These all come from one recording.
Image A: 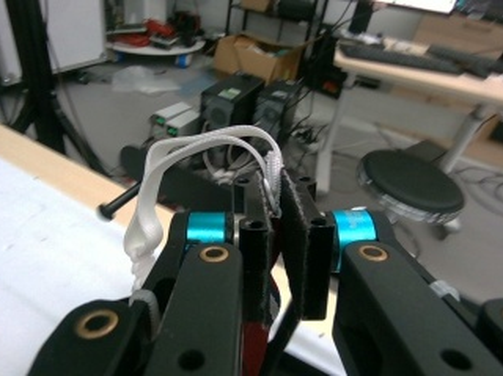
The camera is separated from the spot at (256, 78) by 1747 millimeters.
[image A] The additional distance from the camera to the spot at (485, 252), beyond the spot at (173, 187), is 1367 millimeters.
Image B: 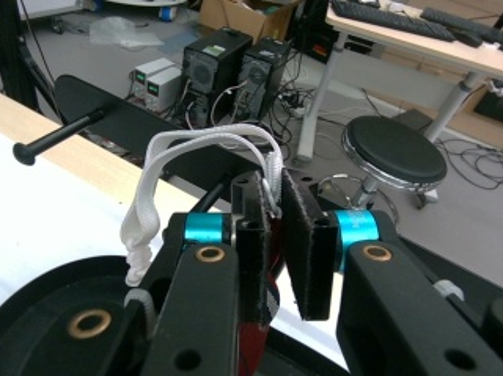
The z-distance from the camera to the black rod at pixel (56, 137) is 129 millimeters.
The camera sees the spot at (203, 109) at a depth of 1593 millimeters.
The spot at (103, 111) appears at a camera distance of 148 millimeters.
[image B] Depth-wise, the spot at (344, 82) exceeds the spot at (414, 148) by 636 millimeters.
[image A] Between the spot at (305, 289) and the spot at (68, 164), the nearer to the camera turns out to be the spot at (305, 289).
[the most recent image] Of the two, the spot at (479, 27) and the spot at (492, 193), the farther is the spot at (492, 193).
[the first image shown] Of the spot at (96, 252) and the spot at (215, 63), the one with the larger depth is the spot at (215, 63).
